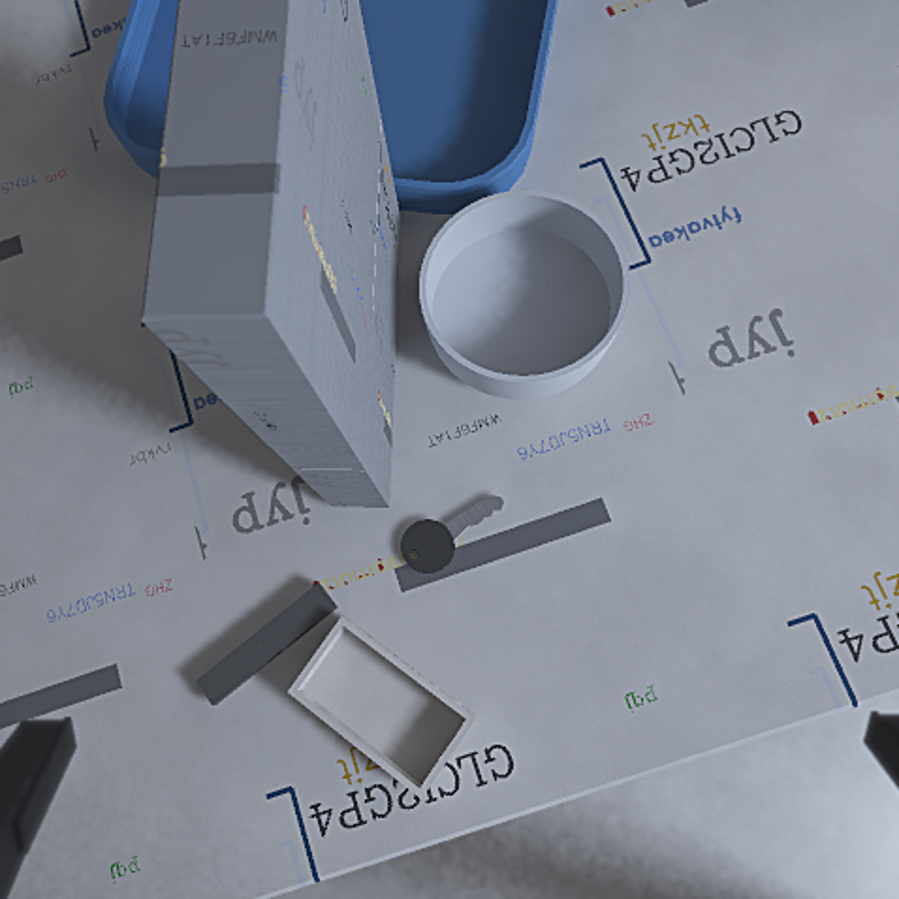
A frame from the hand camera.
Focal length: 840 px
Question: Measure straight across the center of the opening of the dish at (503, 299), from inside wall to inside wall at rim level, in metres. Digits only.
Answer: 0.082

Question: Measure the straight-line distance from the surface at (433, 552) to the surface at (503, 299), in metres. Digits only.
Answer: 0.119

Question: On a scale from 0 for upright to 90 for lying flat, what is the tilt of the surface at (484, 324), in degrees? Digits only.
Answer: 90

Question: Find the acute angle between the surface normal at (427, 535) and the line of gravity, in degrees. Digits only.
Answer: 0

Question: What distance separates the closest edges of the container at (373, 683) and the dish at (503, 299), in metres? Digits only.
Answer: 0.114

